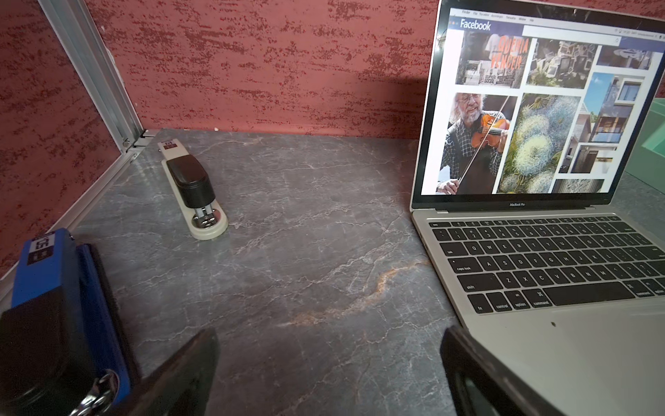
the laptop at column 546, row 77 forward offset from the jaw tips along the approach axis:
231 mm
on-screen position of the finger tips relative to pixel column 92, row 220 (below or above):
below
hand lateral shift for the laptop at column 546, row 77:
241 mm right
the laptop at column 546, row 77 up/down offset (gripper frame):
91 mm up
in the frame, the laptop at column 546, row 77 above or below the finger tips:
above
